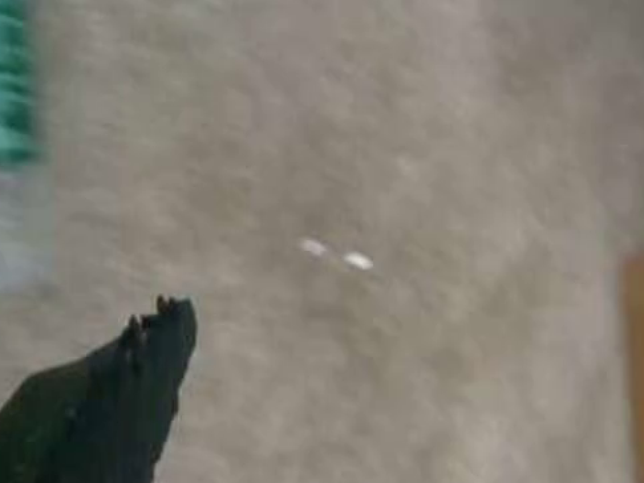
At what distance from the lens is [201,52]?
0.315 meters

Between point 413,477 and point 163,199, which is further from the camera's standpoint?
point 413,477

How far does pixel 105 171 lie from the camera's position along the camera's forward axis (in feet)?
0.981

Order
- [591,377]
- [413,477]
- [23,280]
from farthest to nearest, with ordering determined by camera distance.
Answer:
[591,377] → [413,477] → [23,280]

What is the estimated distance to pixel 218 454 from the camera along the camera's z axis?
351 millimetres

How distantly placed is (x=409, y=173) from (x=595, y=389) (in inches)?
11.61

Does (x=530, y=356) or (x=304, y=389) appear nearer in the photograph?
(x=304, y=389)

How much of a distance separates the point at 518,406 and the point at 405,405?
0.423 feet

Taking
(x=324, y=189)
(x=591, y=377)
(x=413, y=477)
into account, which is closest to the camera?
(x=324, y=189)

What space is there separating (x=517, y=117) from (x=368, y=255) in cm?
14.4

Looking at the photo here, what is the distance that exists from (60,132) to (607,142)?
41.6 centimetres

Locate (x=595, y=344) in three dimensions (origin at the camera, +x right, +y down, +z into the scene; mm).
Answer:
(249, 69, 555)

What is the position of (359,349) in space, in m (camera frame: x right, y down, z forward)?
(0.024, 0.050, 0.397)

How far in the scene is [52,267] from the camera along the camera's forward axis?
29.2cm

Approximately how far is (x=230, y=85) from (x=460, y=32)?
0.520 feet

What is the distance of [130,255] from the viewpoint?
1.017ft

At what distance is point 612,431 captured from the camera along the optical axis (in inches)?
23.66

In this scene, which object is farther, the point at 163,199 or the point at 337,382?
the point at 337,382

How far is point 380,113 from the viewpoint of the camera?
0.379 metres

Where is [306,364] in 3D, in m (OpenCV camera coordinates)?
(-0.008, 0.054, 0.376)

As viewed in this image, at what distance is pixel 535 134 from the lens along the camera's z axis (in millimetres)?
465

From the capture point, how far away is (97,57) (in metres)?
0.291

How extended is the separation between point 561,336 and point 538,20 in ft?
0.648
